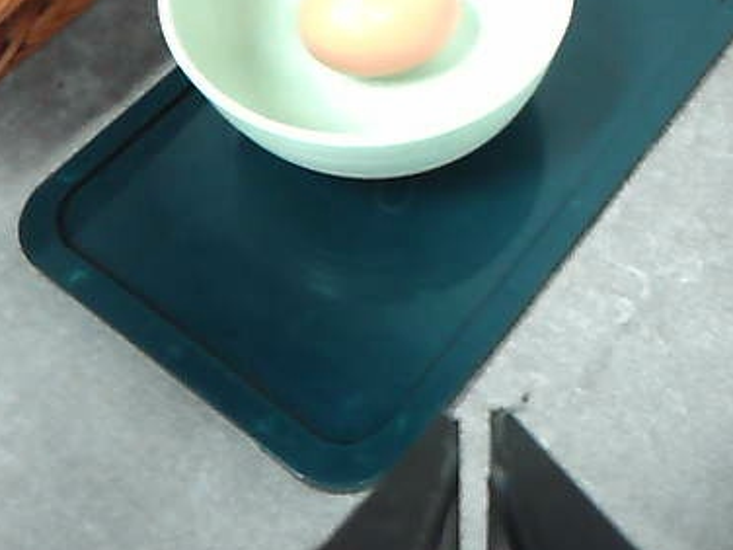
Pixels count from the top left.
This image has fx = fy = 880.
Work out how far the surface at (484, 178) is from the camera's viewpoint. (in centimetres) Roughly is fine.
32 cm
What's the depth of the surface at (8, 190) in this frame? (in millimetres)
335 mm
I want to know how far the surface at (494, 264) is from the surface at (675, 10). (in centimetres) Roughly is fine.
14 cm
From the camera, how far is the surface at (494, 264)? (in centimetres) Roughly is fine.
30 cm
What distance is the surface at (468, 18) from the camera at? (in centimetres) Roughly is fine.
32 cm
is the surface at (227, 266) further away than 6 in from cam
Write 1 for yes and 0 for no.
1
